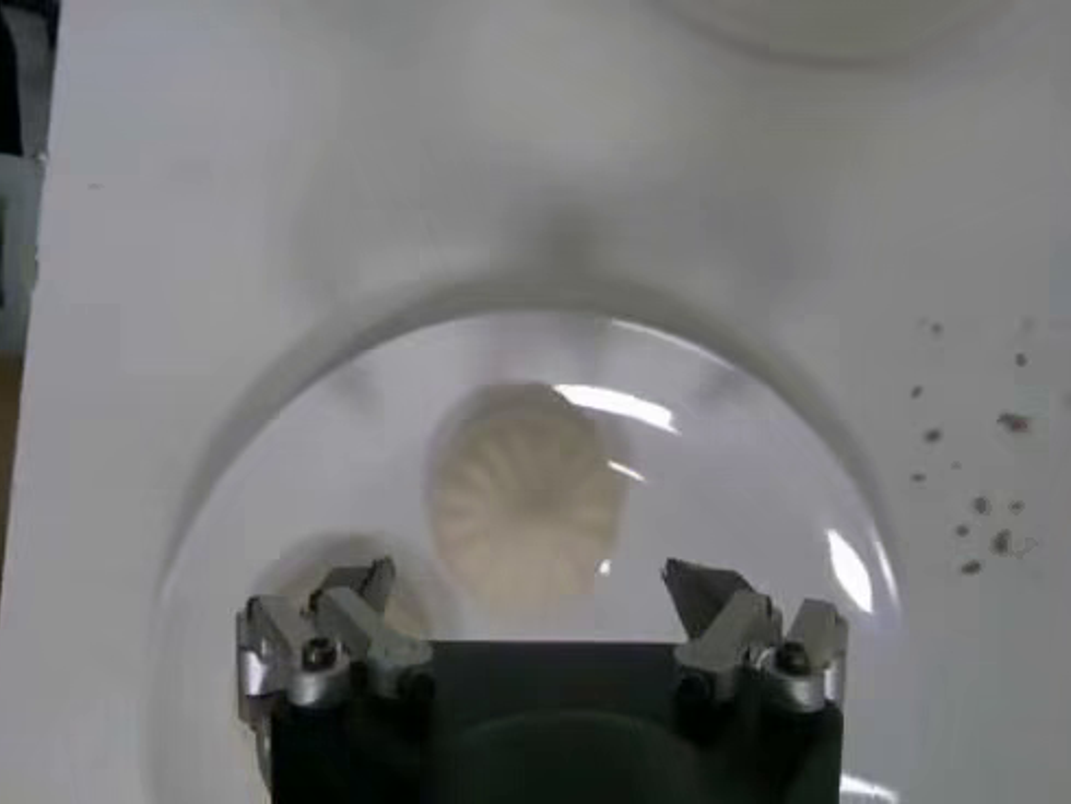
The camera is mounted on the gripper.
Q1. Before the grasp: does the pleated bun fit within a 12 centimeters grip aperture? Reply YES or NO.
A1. YES

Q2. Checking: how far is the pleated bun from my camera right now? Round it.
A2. Maybe 31 centimeters.

